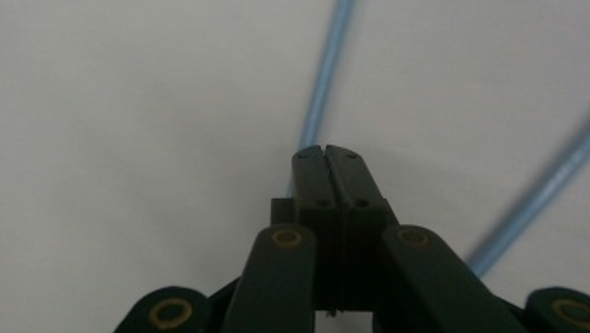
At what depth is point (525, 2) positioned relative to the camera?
0.136 meters

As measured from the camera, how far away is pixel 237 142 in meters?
0.156

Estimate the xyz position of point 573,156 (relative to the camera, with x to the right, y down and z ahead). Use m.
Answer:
(0.099, -0.004, 0.134)

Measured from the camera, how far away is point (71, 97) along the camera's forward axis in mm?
168

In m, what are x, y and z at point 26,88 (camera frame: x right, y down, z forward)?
(-0.126, -0.037, 0.172)

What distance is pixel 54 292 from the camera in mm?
173

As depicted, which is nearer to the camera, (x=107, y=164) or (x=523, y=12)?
(x=523, y=12)

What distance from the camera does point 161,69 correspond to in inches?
6.33

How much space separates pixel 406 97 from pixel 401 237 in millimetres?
84

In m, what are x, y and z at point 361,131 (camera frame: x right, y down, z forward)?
(0.026, -0.014, 0.148)

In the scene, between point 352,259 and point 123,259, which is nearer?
point 352,259

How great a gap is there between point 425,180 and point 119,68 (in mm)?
138

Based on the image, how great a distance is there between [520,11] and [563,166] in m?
0.058

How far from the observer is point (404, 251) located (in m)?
0.070

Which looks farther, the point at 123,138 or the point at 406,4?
the point at 123,138

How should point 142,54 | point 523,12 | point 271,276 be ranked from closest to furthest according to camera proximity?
point 271,276
point 523,12
point 142,54

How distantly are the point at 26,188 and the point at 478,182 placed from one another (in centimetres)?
19.8

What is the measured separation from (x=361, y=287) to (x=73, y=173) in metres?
0.147

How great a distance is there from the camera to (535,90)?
13.6 centimetres

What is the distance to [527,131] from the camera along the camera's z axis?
0.137m

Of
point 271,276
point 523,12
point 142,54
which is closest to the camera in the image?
point 271,276

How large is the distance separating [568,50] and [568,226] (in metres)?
0.063

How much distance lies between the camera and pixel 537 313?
0.058 m
